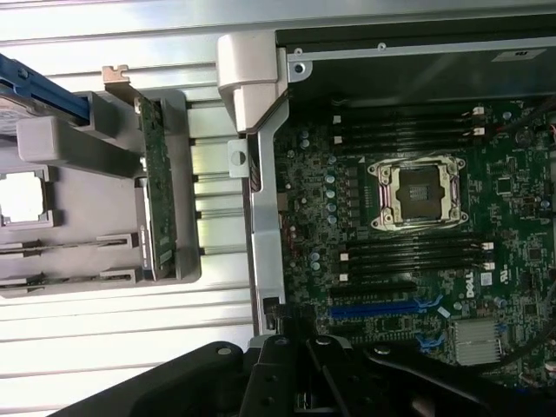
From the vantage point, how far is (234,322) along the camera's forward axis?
14.63 inches

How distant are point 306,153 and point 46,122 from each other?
8.77 inches

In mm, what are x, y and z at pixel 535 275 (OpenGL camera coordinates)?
(274, -67, -358)

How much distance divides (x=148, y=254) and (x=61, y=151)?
0.349 feet

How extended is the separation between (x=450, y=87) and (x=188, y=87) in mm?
262

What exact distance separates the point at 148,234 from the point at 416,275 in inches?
10.50

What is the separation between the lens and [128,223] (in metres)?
0.36

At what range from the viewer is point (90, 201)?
1.182 feet

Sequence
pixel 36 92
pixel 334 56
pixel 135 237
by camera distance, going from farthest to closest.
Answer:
pixel 135 237 > pixel 36 92 > pixel 334 56

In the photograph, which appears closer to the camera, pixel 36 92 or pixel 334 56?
pixel 334 56

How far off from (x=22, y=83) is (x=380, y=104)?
0.30 meters

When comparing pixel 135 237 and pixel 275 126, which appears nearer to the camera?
pixel 275 126

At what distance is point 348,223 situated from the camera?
0.35 m

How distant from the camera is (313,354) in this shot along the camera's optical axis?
10.2 cm

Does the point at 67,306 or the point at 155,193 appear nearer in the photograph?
the point at 155,193

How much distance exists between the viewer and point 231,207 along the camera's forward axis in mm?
371

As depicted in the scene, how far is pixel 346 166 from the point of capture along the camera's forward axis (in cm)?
35.3

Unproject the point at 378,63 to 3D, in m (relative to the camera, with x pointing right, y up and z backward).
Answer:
(0.065, 0.096, -0.220)

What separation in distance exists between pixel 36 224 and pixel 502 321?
0.50m

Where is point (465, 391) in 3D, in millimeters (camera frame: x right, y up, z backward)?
(45, -42, -80)

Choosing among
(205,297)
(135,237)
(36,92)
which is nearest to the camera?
(36,92)

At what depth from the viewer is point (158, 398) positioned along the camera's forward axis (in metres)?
0.08

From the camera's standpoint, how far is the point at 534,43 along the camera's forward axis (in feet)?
0.67
